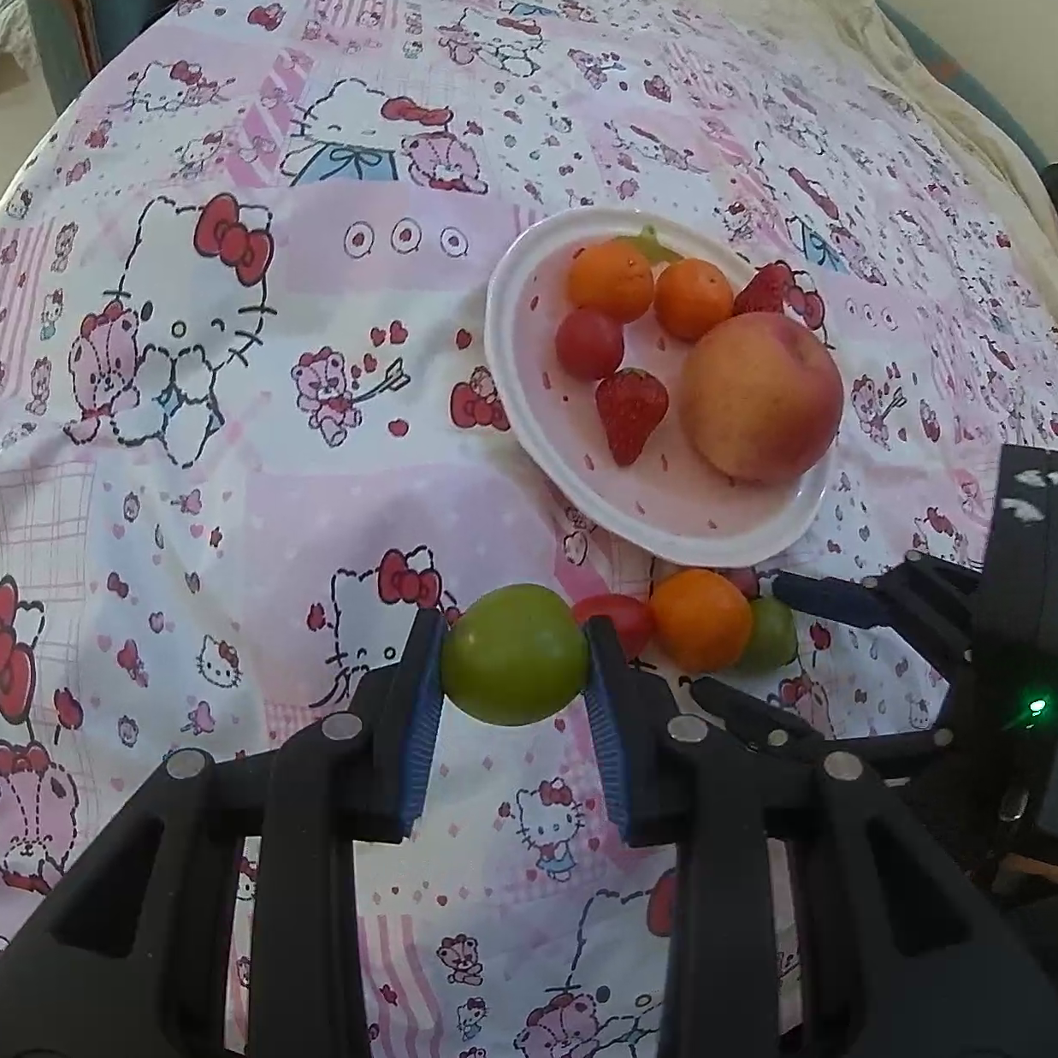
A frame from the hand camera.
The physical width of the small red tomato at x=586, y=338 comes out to 3.1 centimetres.
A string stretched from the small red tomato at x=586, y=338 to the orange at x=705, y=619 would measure 13.0 centimetres.
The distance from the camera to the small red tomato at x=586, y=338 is 22.6 centimetres.
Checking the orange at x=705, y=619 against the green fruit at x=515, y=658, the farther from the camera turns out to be the orange.
